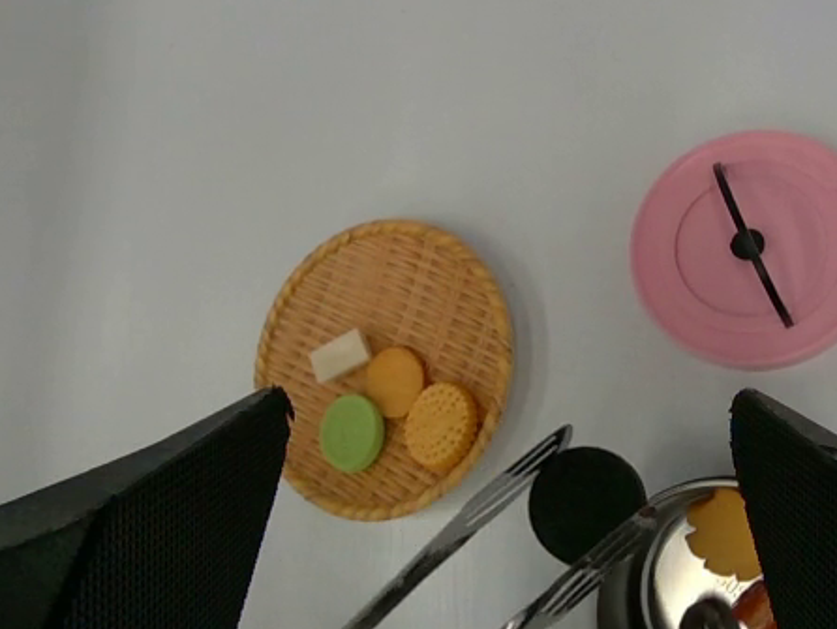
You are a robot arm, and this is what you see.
**lateral offset of the round orange biscuit at pixel (x=440, y=423) from the gripper fingers?
A) 4.0 cm right B) 4.0 cm left**
B) 4.0 cm left

**how far do the fingers have to go forward to get to the round orange biscuit at pixel (x=440, y=423)
A) 5.8 cm B) 8.6 cm C) 12.6 cm**
C) 12.6 cm

**What forward distance along the tool axis separates the fingertips from the pink lid at pixel (x=798, y=196)?
A) 41.6 cm B) 19.6 cm**
B) 19.6 cm

**Need the left-right offset of the pink lid at pixel (x=798, y=196) wrt the fingertips.
A) 14.4 cm right B) 14.4 cm left**
A) 14.4 cm right

